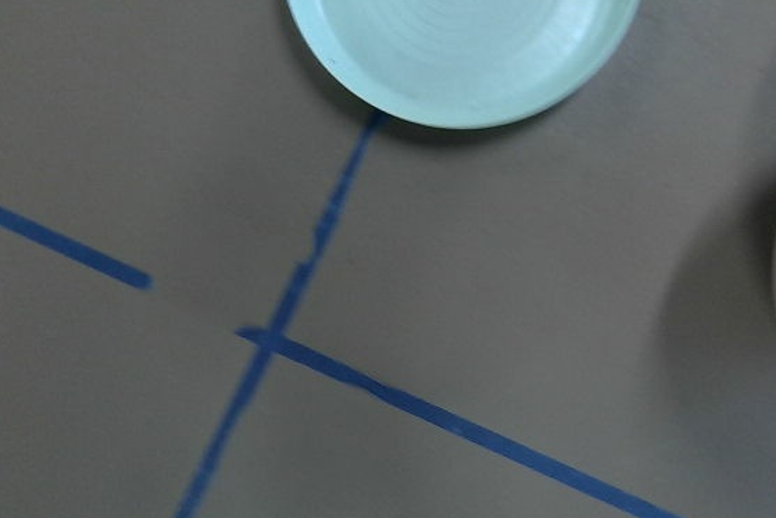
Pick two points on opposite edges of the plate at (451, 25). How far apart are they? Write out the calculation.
Actual size ≈ 17.1 cm
Edge pixels: (297, 26), (628, 26)
Apparent size = 628 − 297 = 331 px
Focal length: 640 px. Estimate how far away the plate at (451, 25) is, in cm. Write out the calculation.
Depth = focal length × actual size / apparent size = 640 × 17.1 / 331 = 33.1 cm
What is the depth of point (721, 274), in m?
0.35
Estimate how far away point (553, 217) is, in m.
0.34
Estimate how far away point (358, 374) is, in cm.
34.6
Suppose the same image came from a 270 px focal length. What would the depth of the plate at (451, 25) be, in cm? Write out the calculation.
Depth = focal length × actual size / apparent size = 270 × 17.1 / 331 = 13.9 cm
